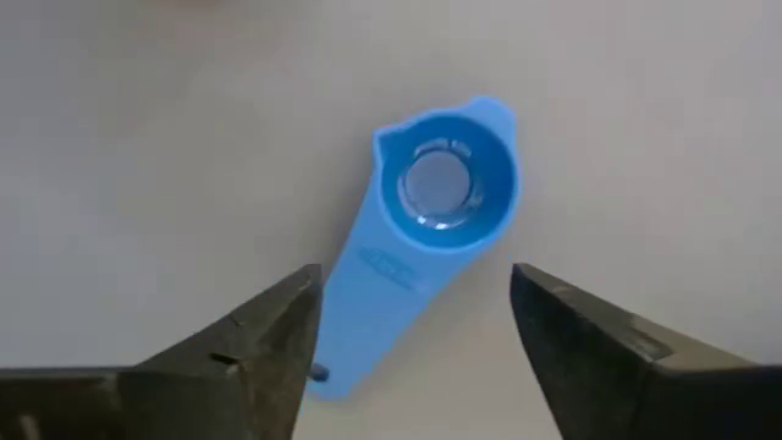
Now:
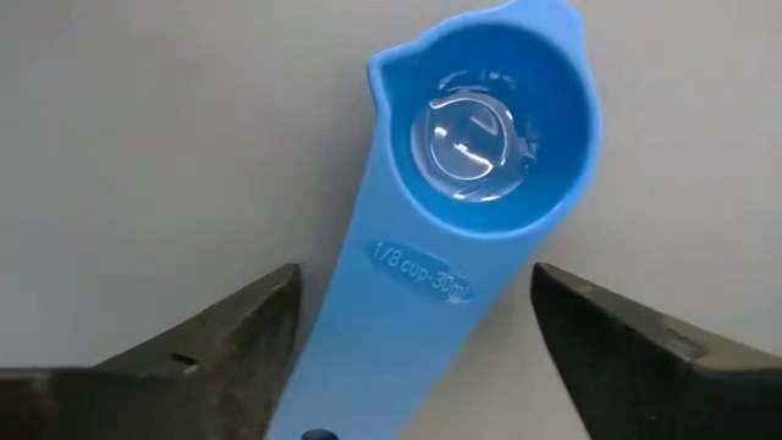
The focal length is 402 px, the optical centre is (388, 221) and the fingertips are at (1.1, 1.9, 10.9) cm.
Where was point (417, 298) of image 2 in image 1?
[396, 284]
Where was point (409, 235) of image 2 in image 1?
[389, 246]
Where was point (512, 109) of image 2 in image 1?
[468, 167]
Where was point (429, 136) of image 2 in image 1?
[409, 181]
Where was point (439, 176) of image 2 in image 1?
[414, 207]
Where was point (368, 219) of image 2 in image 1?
[362, 233]
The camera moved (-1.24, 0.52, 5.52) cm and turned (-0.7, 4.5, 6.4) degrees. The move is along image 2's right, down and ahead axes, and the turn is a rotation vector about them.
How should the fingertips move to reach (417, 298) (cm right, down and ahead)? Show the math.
Same point in image 1: (396, 284)
Lens distortion: small
With the camera's turn undone = (396, 284) rotated by (0.7, -4.5, -6.4) degrees = (371, 280)
Shift in x = 371 - 417 = -46 px
Pixels from centre = 371 - 388 = -17 px
Depth = (focal length * move right - pixels from centre * move ahead) / shift = (402 * (-1.24) - (-17) * 5.52) / (-46) = (-498.48 - (-93.84)) / (-46) = -404.64 / (-46) = 8.8 cm
Right of the camera = (x - centre x) * depth / focal length = (417 - 388) * 8.8 / 402 = 0.6 cm
Down from the camera = (y - centre y) * depth / focal length = (298 - 221) * 8.8 / 402 = 1.7 cm
Offset = (right, down, depth) - fingertips = (0.6, 1.7, 8.8) - (1.1, 1.9, 10.9) = (-0.5, -0.2, -2.1) cm
If I closed now, would that point be between the fingertips? yes
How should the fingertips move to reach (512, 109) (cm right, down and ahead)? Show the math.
Same point in image 1: (468, 167)
Lens distortion: small
With the camera's turn undone = (468, 167) rotated by (0.7, -4.5, -6.4) degrees = (429, 156)
Shift in x = 429 - 512 = -83 px
Pixels from centre = 429 - 388 = 41 px
Depth = (focal length * move right - pixels from centre * move ahead) / shift = (402 * (-1.24) - 41 * 5.52) / (-83) = (-498.48 - 226.32) / (-83) = -724.8 / (-83) = 8.7 cm
Right of the camera = (x - centre x) * depth / focal length = (512 - 388) * 8.7 / 402 = 2.7 cm
Down from the camera = (y - centre y) * depth / focal length = (109 - 221) * 8.7 / 402 = -2.4 cm
Offset = (right, down, depth) - fingertips = (2.7, -2.4, 8.7) - (1.1, 1.9, 10.9) = (1.6, -4.3, -2.2) cm
If I closed now, would that point be between the fingertips? no
